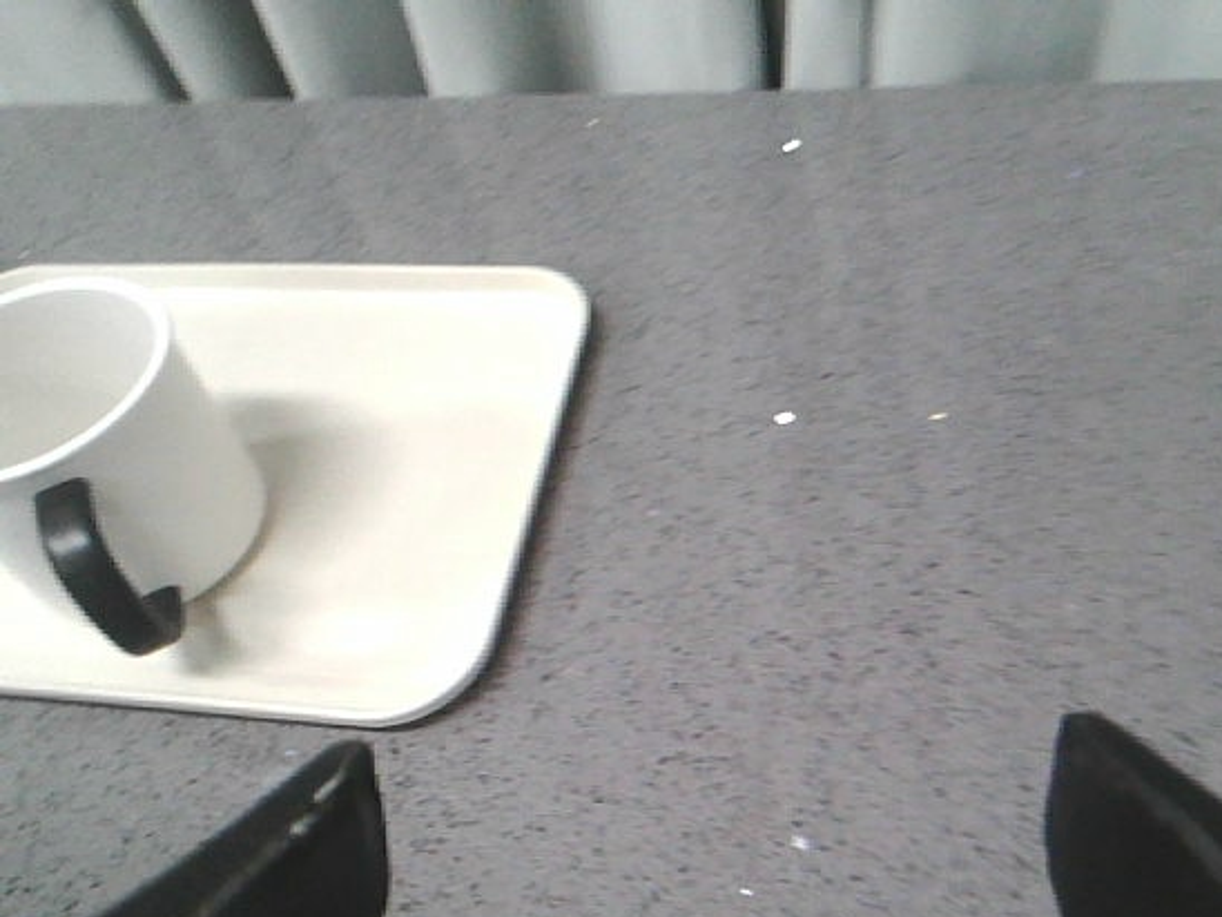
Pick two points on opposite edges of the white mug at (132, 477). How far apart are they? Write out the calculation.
Actual span ≈ 12.5 cm
Endpoints: (132, 284), (132, 652)
Span in the image = 652 - 284 = 368 px
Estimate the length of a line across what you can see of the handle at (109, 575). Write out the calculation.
Actual span ≈ 5.8 cm
Endpoints: (39, 493), (168, 644)
Span in the image = sqrt((168 - 39)^2 + (644 - 493)^2) = 199 px
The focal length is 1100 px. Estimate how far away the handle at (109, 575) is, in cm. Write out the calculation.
Distance = focal length * actual span / span in the image = 1100 * 5.8 / 199 = 32.1 cm
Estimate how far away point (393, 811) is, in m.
0.335
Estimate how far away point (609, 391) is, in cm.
43.9
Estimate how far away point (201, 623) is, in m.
0.387
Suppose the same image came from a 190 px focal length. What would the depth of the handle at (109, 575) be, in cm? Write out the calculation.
Distance = focal length * actual span / span in the image = 190 * 5.8 / 199 = 5.5 cm
